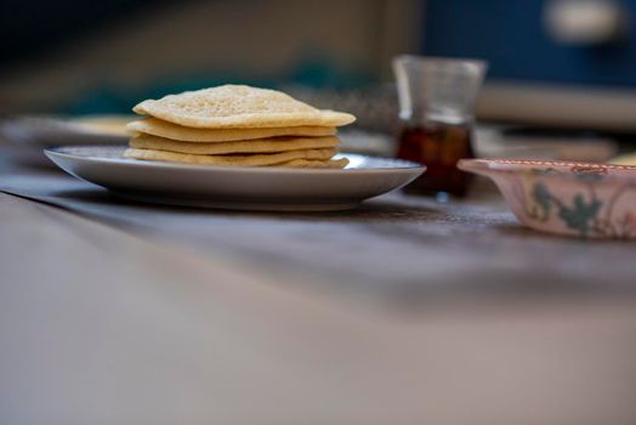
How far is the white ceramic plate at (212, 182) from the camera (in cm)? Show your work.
Endpoints: (47, 158), (422, 172)
Real size: about 19.5 cm
Size in the image = sqrt((422 - 47)^2 + (172 - 158)^2) = 375 px
Focal length: about 1460 px
Distance from the camera = focal length * real size / size in the image = 1460 * 19.5 / 375 = 75.9 cm
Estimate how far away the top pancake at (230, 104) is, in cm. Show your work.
Endpoints: (134, 111), (348, 113)
Real size: about 11.6 cm
Size in the image = sqrt((348 - 134)^2 + (113 - 111)^2) = 214 px
Distance from the camera = focal length * real size / size in the image = 1460 * 11.6 / 214 = 79.1 cm
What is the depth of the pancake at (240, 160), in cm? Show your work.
Endpoints: (134, 159), (346, 160)
Real size: about 11.5 cm
Size in the image = sqrt((346 - 134)^2 + (160 - 159)^2) = 212 px
Distance from the camera = focal length * real size / size in the image = 1460 * 11.5 / 212 = 79.2 cm
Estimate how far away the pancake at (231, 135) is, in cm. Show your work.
Endpoints: (127, 124), (334, 135)
Real size: about 11.2 cm
Size in the image = sqrt((334 - 127)^2 + (135 - 124)^2) = 207 px
Distance from the camera = focal length * real size / size in the image = 1460 * 11.2 / 207 = 79.0 cm
